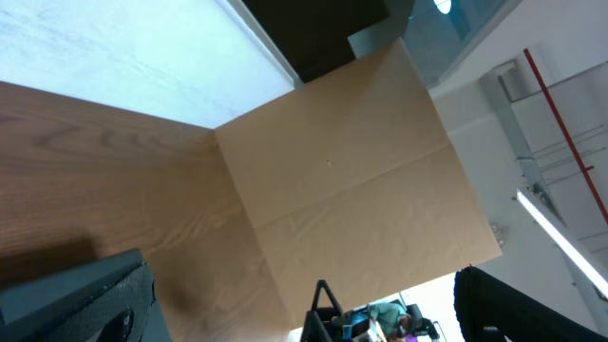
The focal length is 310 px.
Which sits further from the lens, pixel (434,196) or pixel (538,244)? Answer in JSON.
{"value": "pixel (538,244)"}
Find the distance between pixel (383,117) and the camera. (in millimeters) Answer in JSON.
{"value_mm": 1082}
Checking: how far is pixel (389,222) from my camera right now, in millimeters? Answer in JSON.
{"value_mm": 1095}
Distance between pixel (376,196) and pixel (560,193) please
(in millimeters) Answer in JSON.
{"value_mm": 2747}
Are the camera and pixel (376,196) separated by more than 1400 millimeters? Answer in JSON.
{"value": false}
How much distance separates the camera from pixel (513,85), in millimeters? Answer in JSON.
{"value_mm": 3065}
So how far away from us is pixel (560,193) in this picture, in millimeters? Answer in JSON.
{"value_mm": 2846}
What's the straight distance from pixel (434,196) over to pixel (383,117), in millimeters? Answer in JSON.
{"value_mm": 325}
